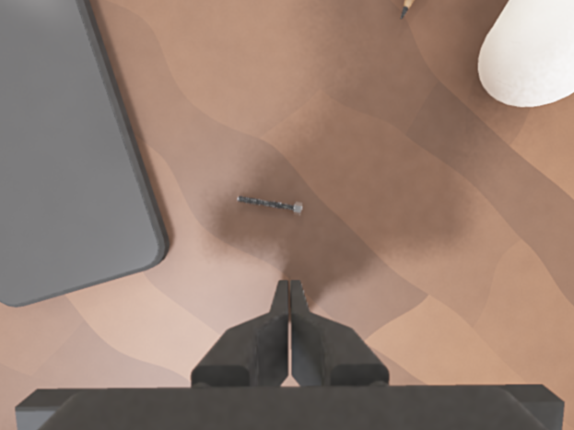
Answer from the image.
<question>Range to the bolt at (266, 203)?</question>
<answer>120 millimetres</answer>
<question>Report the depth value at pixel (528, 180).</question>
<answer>123 millimetres</answer>
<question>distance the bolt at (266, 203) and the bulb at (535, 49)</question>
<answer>101 millimetres</answer>
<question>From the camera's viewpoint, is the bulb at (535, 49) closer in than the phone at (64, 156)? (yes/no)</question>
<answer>Yes</answer>
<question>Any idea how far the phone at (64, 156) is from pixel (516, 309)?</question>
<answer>199 millimetres</answer>
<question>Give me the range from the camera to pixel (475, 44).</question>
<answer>118 millimetres</answer>
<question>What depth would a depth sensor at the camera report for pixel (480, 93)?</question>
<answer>120 millimetres</answer>
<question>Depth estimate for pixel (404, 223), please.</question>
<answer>125 millimetres</answer>
